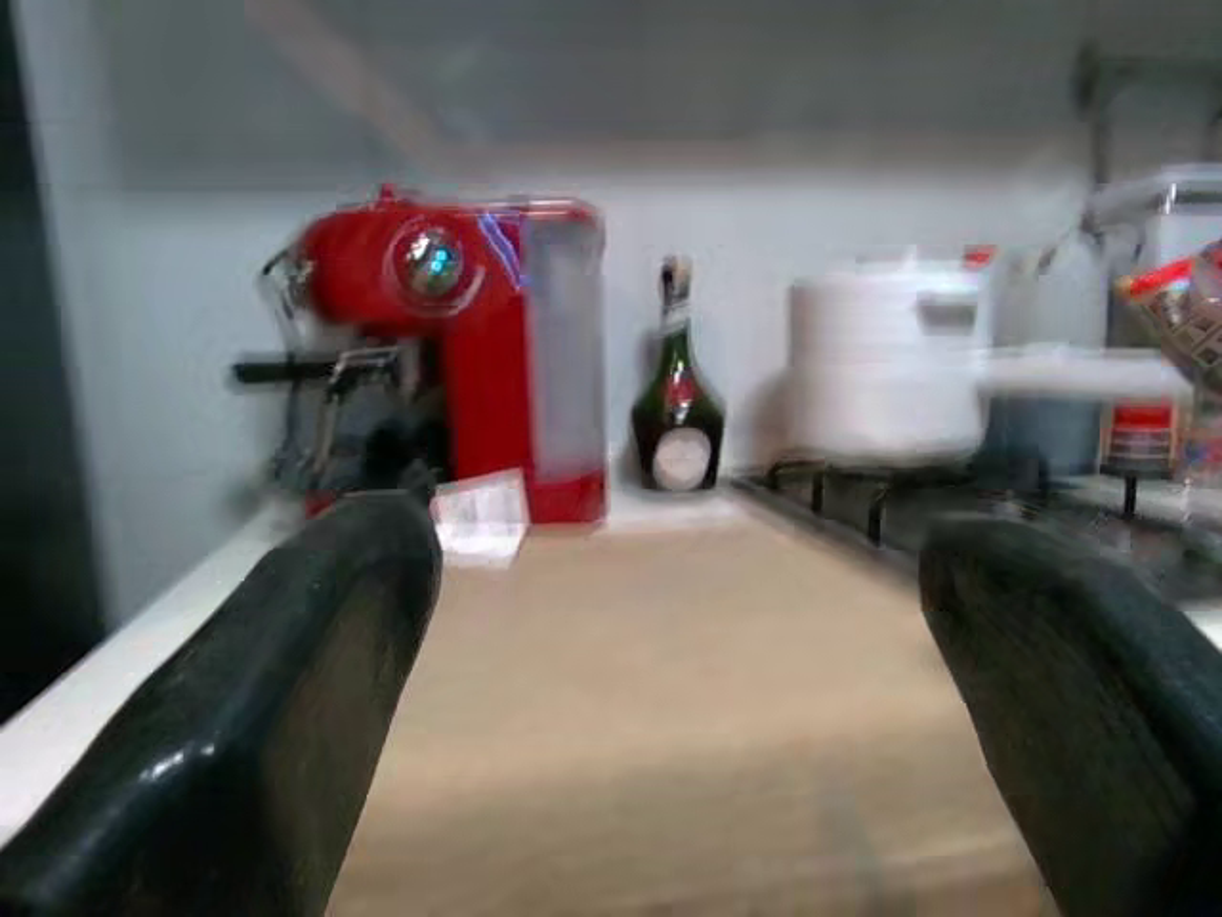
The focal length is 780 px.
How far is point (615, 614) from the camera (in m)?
0.476
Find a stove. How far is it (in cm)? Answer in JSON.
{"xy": [881, 511], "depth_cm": 65.0}
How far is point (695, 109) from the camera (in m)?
0.866
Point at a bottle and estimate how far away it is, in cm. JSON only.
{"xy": [676, 411], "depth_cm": 78.9}
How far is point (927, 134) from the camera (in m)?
0.925
